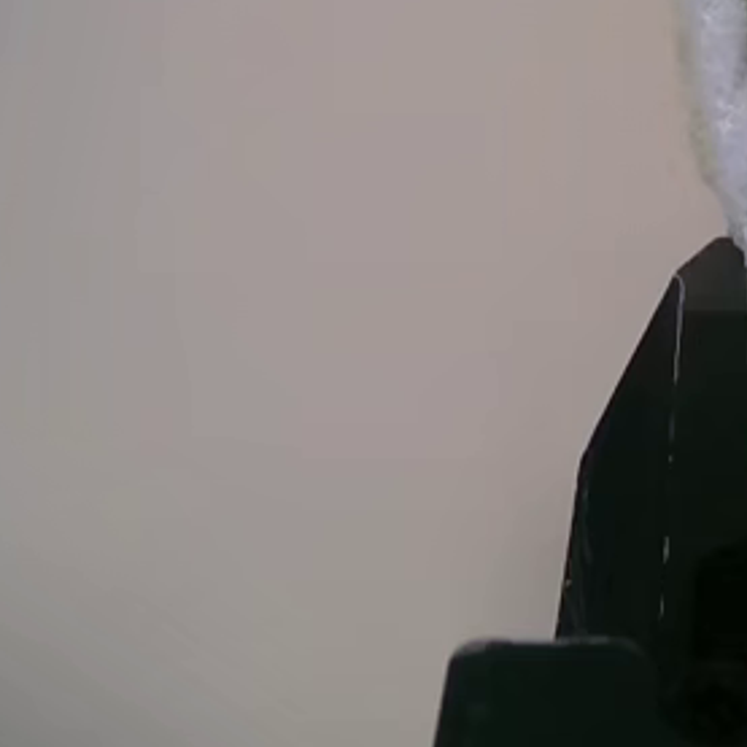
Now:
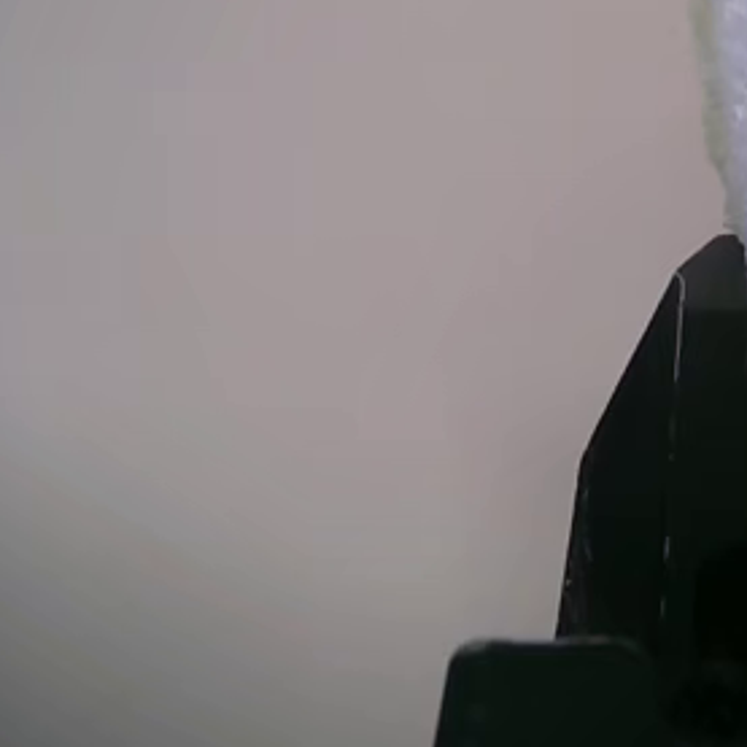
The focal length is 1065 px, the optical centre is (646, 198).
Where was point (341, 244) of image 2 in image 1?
[215, 561]
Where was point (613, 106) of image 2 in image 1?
[470, 362]
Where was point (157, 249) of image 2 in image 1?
[27, 602]
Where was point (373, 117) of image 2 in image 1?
[228, 420]
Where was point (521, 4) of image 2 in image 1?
[359, 275]
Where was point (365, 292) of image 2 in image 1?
[248, 609]
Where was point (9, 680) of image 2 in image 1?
out of view
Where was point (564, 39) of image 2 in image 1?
[408, 302]
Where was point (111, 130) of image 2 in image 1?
out of view
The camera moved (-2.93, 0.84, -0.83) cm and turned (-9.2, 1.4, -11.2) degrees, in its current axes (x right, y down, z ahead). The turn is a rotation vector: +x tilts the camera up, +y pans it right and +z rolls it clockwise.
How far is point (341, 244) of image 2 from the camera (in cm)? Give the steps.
Match in image 1: (215, 561)
Lens distortion: small
Without the rotation = (215, 561) rotated by (9.2, -1.4, 11.2) degrees = (155, 293)
Disparity in x = 155 - 341 = -186 px
Pixels from centre = 155 - 646 = -491 px
Depth = (focal length · move right - pixels from centre · move ahead) / disparity = (1065 · (-2.93) - (-491) · (-0.83)) / (-186) = (-3120.45 - 407.53) / (-186) = -3527.98 / (-186) = 19.0 cm
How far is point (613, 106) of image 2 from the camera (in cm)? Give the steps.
Match in image 1: (470, 362)
Lens distortion: small
Without the rotation = (470, 362) rotated by (9.2, -1.4, 11.2) degrees = (433, 152)
Disparity in x = 433 - 613 = -180 px
Pixels from centre = 433 - 646 = -213 px
Depth = (focal length · move right - pixels from centre · move ahead) / disparity = (1065 · (-2.93) - (-213) · (-0.83)) / (-180) = (-3120.45 - 176.79) / (-180) = -3297.24 / (-180) = 18.3 cm
